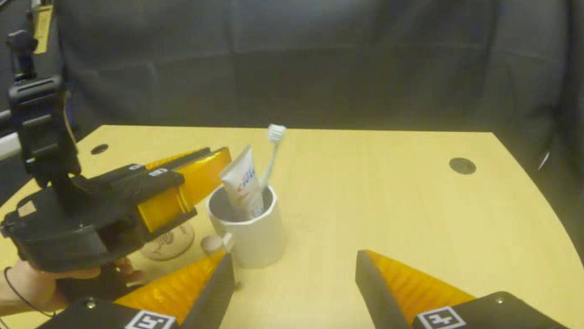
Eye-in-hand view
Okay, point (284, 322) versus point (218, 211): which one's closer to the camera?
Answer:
Point (284, 322).
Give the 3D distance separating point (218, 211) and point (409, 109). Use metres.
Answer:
Approx. 0.520 meters.
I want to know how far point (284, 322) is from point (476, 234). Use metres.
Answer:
Approx. 0.273 meters.
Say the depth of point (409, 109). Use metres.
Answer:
Approx. 0.599 meters.
